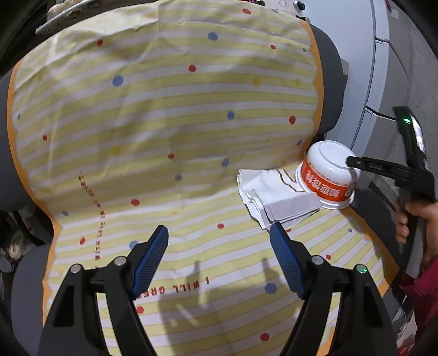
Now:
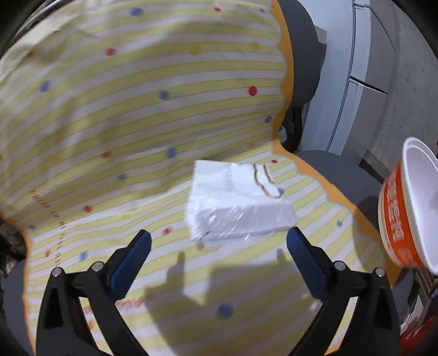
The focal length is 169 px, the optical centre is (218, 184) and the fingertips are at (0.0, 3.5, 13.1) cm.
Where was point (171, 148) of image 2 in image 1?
[226, 158]
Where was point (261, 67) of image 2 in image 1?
[300, 101]
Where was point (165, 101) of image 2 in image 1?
[230, 120]
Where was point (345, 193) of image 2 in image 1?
[355, 209]
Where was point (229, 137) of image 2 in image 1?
[269, 155]
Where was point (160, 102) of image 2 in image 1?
[227, 120]
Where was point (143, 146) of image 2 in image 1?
[204, 153]
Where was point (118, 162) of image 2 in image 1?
[179, 164]
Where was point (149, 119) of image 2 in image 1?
[215, 133]
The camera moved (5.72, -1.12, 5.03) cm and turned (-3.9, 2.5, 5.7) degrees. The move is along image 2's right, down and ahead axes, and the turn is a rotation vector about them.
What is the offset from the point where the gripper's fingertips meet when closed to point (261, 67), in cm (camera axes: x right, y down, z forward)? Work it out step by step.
Match in image 1: (300, 101)
Lens distortion: too large to triangulate
Estimated depth ≈ 19.2 cm
Right of the camera ≈ 6.1 cm
Down from the camera ≈ -16.5 cm
Offset = (right, down, depth) - fingertips = (6.1, -16.5, 19.2) - (0.0, 3.5, 13.1) = (6.1, -20.0, 6.1) cm
Between the fingers? no
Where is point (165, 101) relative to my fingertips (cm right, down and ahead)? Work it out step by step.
Match in image 1: (230, 120)
Lens distortion: too large to triangulate
Estimated depth ≈ 16.8 cm
Right of the camera ≈ -6.0 cm
Down from the camera ≈ -9.4 cm
Offset = (right, down, depth) - fingertips = (-6.0, -9.4, 16.8) - (0.0, 3.5, 13.1) = (-6.0, -12.9, 3.7) cm
Between the fingers? no
